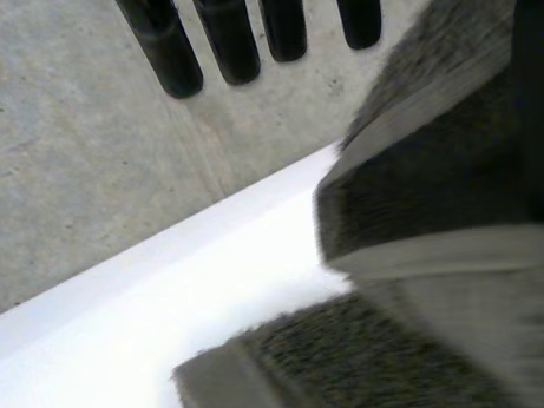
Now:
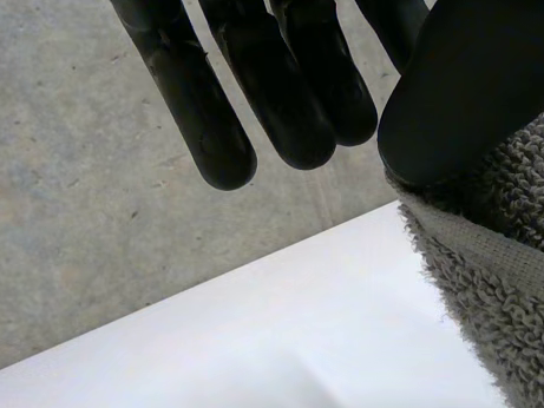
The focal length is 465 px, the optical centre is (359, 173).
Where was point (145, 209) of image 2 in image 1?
out of view
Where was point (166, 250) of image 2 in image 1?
[32, 242]
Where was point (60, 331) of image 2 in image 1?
out of view
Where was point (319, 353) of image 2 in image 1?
[170, 315]
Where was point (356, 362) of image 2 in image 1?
[204, 317]
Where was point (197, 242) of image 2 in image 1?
[68, 230]
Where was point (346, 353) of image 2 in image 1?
[196, 310]
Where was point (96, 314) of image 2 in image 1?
out of view
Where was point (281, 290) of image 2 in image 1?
[155, 265]
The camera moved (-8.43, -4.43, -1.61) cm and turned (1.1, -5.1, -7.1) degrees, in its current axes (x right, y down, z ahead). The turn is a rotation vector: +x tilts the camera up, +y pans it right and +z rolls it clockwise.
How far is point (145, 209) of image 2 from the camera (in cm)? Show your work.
In image 1: out of view, so can't triangulate
Estimated depth ≈ 49.9 cm
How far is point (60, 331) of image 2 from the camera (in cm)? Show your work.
In image 1: out of view, so can't triangulate
Estimated depth ≈ 46.8 cm
